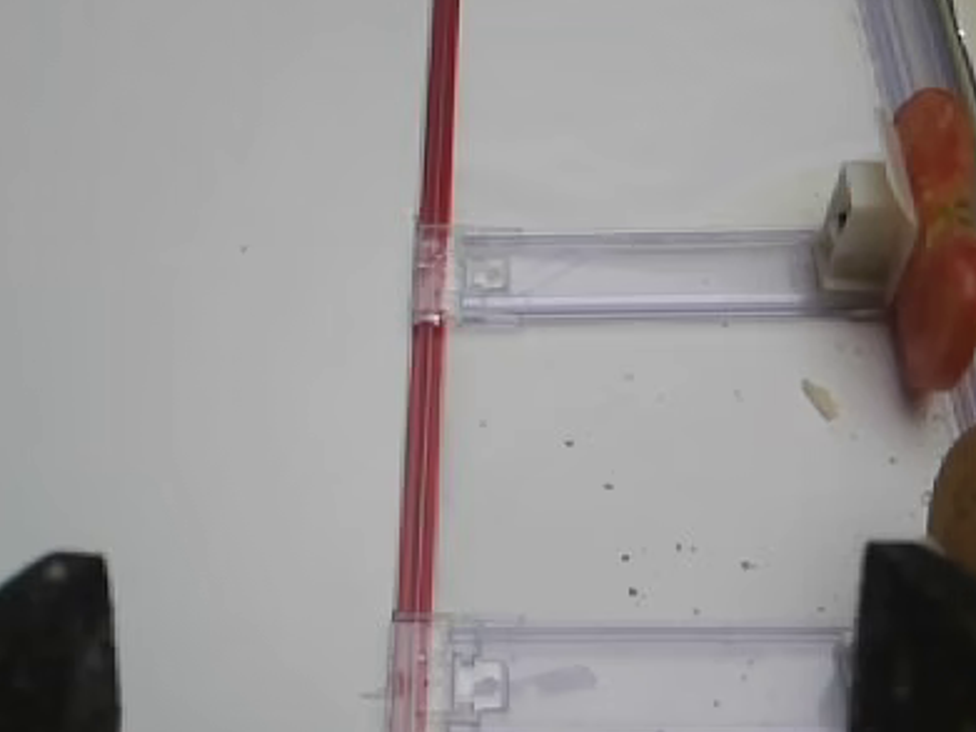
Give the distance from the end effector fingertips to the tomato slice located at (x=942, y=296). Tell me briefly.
The distance separating the tomato slice located at (x=942, y=296) from the fingertips is 0.26m.
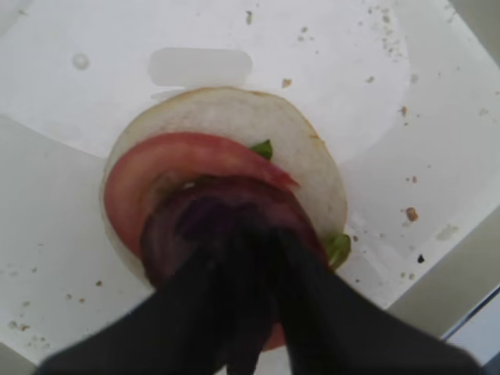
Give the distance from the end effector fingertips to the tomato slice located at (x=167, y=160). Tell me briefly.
The distance separating the tomato slice located at (x=167, y=160) from the fingertips is 0.04m.
